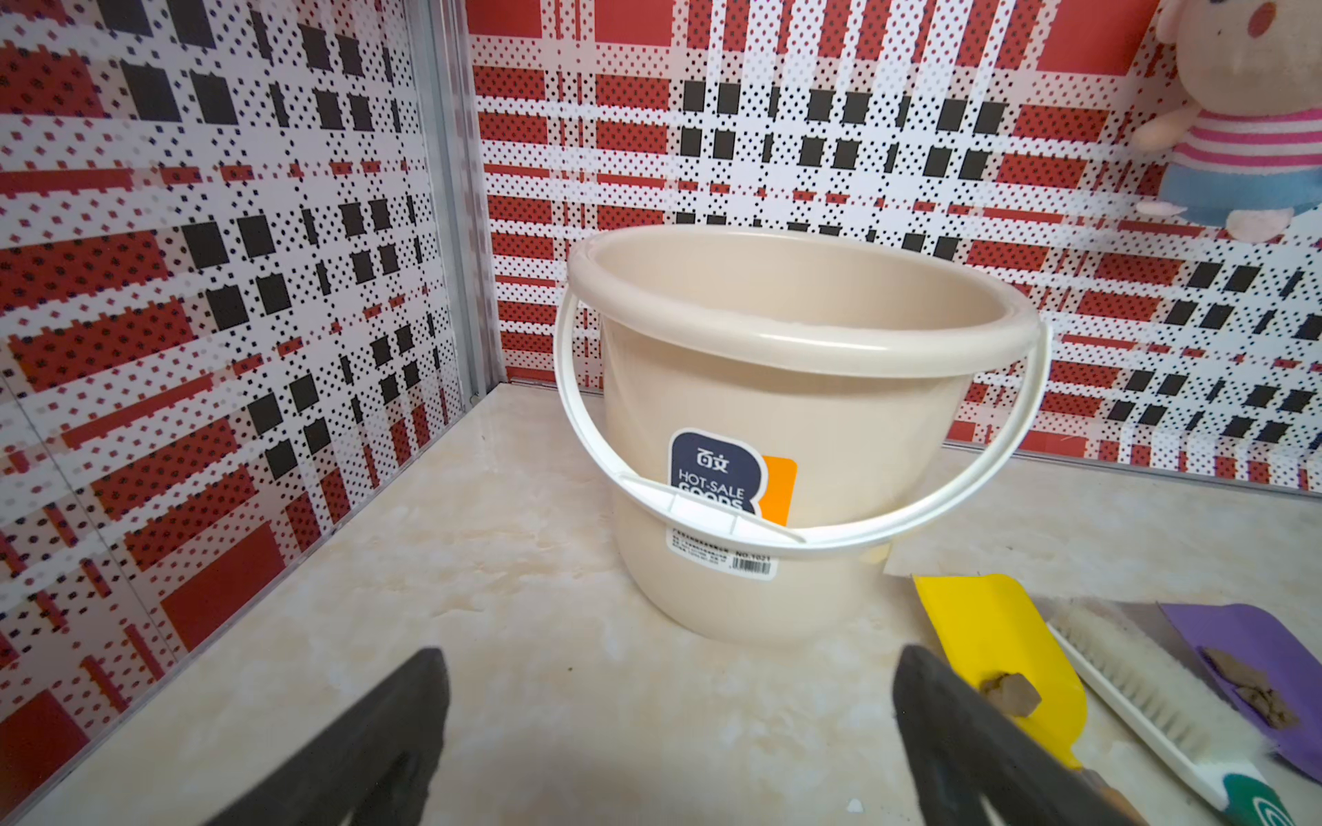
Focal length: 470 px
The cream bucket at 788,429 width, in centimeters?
18.2 centimeters
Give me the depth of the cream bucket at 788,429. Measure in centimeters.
16.8 centimeters
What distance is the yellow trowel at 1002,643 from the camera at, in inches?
10.3 inches
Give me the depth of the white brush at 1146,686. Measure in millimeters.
238 millimeters
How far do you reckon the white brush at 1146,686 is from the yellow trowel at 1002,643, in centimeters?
6.2 centimeters
